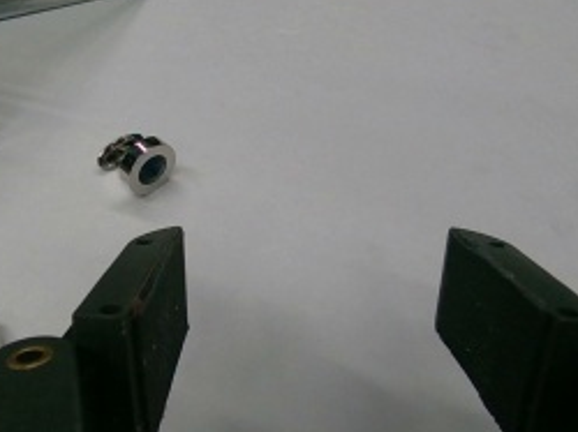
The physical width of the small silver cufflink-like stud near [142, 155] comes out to 21 millimeters.
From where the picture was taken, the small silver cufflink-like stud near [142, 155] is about 148 millimeters away.
